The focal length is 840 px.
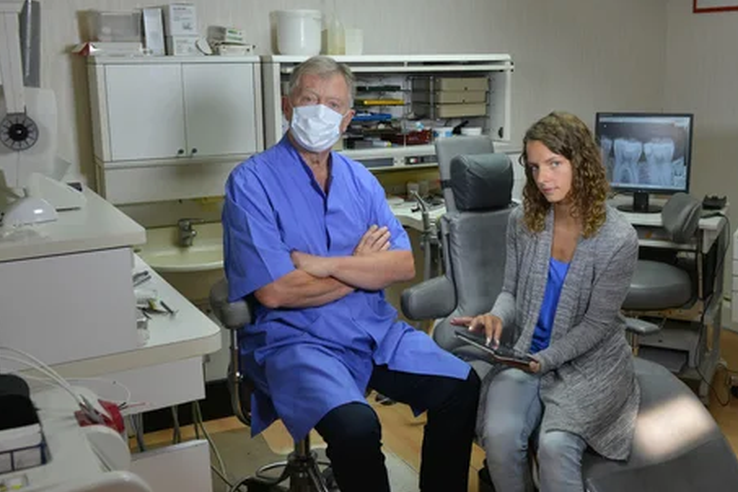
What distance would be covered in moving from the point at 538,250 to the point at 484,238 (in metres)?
0.50

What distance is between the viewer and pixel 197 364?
203 centimetres

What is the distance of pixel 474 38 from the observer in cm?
405

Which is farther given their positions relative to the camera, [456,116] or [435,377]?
[456,116]

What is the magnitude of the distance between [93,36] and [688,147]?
244 centimetres

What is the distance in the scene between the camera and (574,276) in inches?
84.7

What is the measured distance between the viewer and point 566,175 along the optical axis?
2.17m

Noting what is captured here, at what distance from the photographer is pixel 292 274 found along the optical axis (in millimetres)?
2242

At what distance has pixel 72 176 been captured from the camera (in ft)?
10.8

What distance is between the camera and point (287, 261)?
7.39 feet

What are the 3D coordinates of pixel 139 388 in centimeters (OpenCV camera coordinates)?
(-52, 32, 194)

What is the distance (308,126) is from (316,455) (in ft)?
3.80

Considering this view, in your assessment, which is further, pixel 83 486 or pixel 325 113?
pixel 325 113

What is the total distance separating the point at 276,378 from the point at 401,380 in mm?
354

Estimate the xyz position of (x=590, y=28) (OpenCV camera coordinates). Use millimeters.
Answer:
(1165, -1144, 4327)

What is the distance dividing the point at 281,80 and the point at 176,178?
58 centimetres

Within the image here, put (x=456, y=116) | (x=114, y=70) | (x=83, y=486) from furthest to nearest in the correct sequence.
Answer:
1. (x=456, y=116)
2. (x=114, y=70)
3. (x=83, y=486)

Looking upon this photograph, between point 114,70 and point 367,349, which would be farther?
point 114,70

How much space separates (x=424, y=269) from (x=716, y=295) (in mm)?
1293

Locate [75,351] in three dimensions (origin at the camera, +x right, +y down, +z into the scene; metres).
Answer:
(-0.62, 0.22, 1.82)

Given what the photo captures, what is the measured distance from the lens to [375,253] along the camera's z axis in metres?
2.39

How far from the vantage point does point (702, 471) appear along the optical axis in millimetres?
2040

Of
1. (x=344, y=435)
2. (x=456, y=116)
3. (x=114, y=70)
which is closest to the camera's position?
(x=344, y=435)
